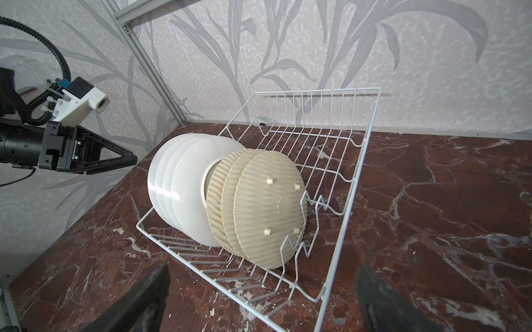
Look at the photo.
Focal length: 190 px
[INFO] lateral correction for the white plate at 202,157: 10.0 cm left.
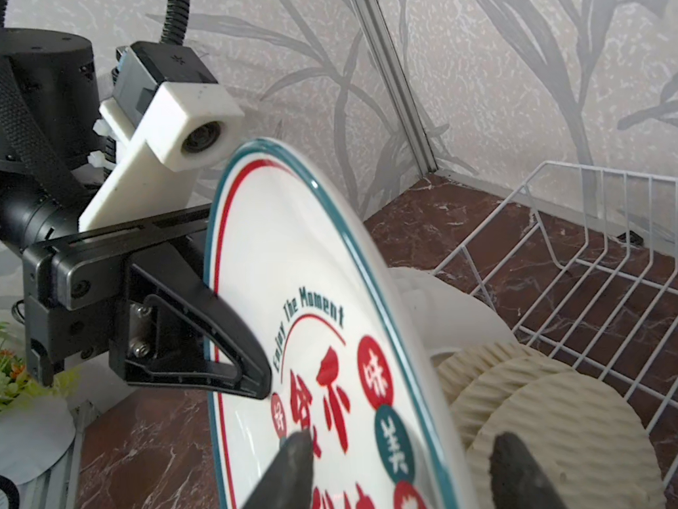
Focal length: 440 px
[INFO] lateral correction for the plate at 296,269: 3.6 cm left.
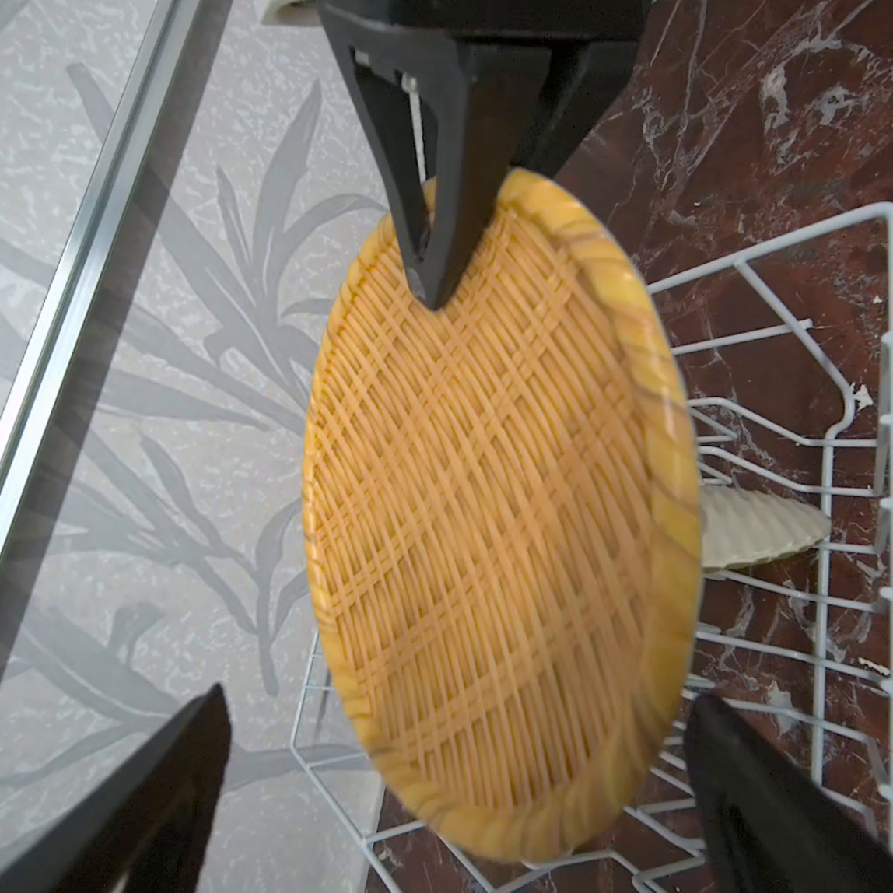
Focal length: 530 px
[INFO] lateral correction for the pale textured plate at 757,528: 12.0 cm right.
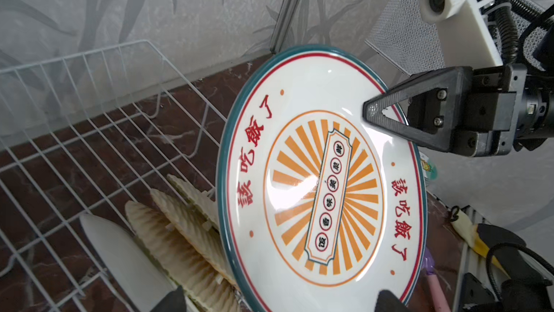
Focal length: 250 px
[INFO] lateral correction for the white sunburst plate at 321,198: 3.1 cm right.
